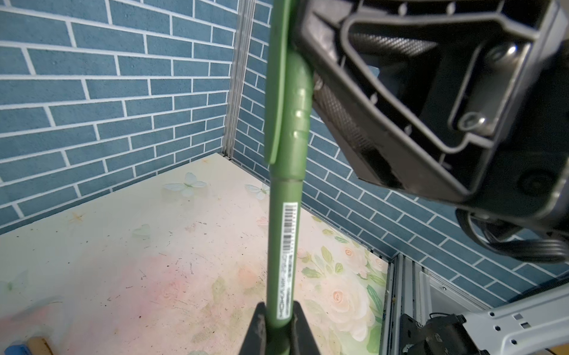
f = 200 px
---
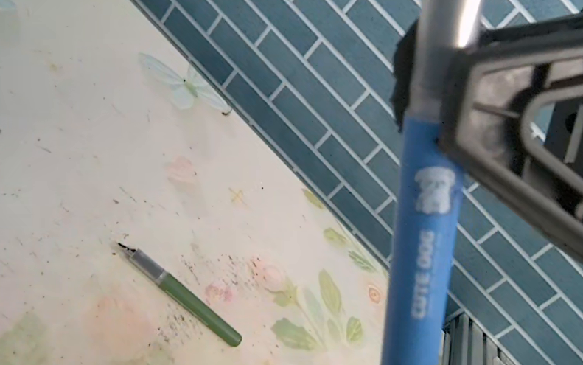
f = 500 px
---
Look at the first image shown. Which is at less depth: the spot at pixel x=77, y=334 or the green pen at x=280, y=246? The green pen at x=280, y=246.
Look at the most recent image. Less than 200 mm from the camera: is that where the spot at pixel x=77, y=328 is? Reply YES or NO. NO.
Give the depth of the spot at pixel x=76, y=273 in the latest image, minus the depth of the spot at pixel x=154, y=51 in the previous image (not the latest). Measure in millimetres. -61 mm.
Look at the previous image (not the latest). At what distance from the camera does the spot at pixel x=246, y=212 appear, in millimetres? 583 mm.
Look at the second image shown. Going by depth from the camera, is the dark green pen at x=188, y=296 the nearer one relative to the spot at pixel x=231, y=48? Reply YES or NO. YES.
